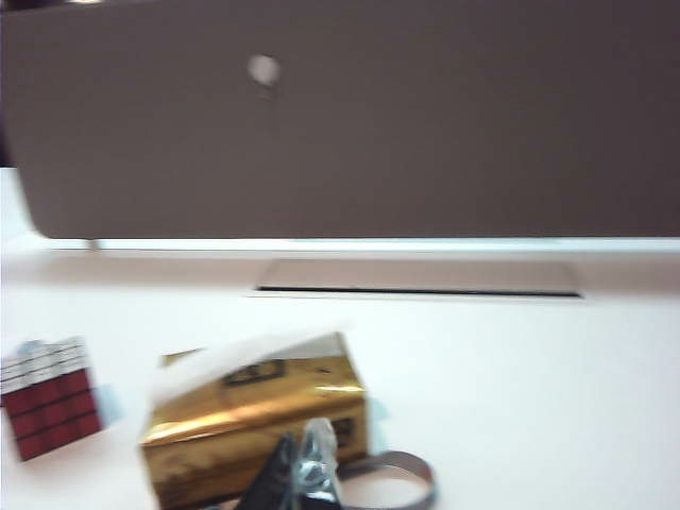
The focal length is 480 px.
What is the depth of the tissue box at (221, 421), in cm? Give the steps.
True size ≈ 13.3 cm
Edge pixels: (140, 444), (362, 384)
Size in the image = √((362 - 140)² + (444 - 384)²) = 230 px
Depth = focal length · true size / size in the image = 480 · 13.3 / 230 = 27.8 cm
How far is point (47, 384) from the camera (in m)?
0.340
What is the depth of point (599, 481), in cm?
29.8
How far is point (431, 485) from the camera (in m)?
0.291
